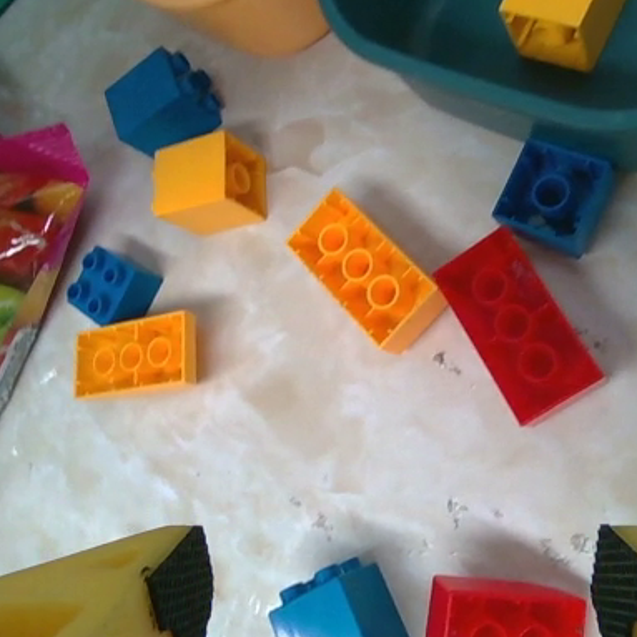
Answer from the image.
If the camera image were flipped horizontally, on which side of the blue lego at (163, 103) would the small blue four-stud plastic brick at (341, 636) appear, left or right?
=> Left.
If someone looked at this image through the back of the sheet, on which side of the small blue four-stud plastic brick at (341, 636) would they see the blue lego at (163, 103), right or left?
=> Right.
